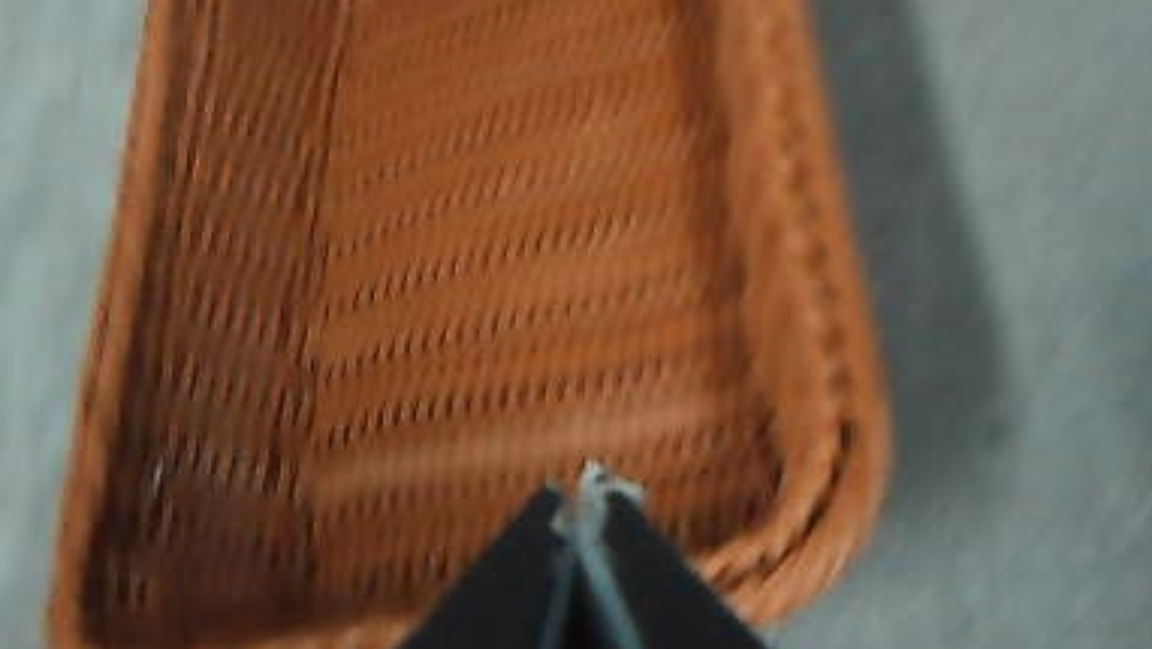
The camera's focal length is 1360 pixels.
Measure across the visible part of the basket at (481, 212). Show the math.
True span ~ 18.2 cm
Edge pixels: (106, 256), (828, 116)
Span in pixels = sqrt((828 - 106)**2 + (256 - 116)**2) = 735 px
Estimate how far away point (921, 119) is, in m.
0.354
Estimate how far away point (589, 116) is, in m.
0.386
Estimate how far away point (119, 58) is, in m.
0.506
